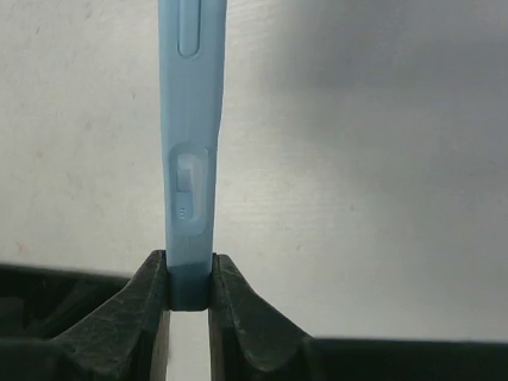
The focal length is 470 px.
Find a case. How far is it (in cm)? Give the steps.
Position in the image: (194, 97)
Endpoints: (160, 114), (220, 114)
Size in the image = 220 − 160 = 60 px
Physical size ≈ 1.3 cm
Depth = focal length × physical size ÷ size in the image = 470 × 1.3 ÷ 60 = 10.2 cm
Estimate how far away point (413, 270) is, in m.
0.26
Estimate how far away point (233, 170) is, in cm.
27.0
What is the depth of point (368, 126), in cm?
23.9
